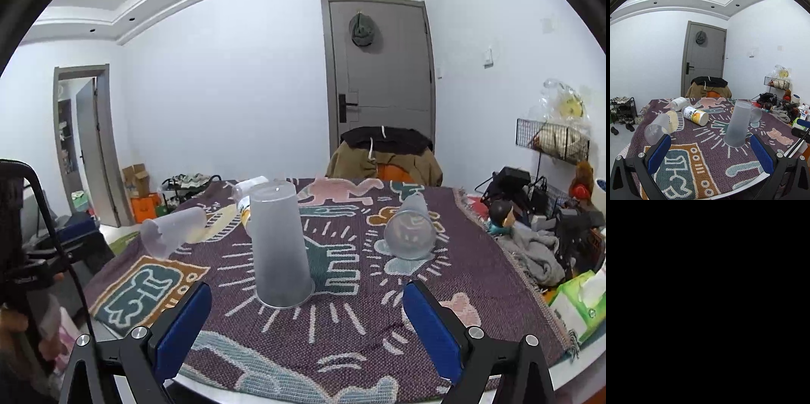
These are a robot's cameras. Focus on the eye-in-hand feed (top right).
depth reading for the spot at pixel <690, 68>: 1.78 metres
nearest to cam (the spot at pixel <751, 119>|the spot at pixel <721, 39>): The spot at pixel <751, 119>
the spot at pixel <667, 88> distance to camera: 1.73 metres
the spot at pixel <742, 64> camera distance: 1.44 metres
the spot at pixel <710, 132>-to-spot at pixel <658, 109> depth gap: 0.15 metres
